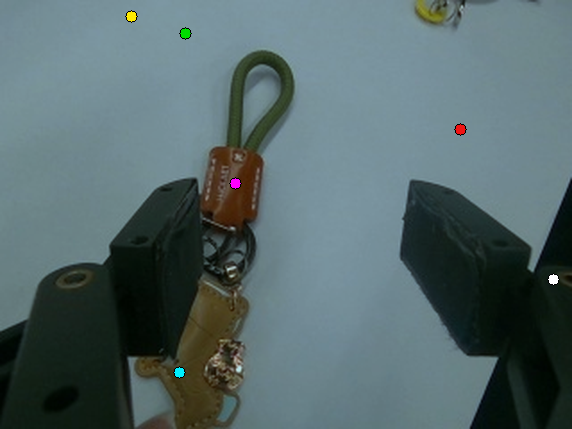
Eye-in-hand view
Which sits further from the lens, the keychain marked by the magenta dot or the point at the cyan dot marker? The keychain marked by the magenta dot
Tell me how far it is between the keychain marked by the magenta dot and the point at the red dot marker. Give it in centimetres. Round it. Approx. 14 centimetres
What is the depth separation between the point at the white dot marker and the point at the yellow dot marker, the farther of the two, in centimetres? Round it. Approx. 14 centimetres
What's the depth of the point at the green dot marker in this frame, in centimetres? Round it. Approx. 21 centimetres
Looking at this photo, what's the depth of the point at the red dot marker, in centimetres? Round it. Approx. 23 centimetres
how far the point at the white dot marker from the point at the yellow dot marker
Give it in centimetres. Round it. Approx. 23 centimetres
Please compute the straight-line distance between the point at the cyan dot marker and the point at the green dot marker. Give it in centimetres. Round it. Approx. 18 centimetres
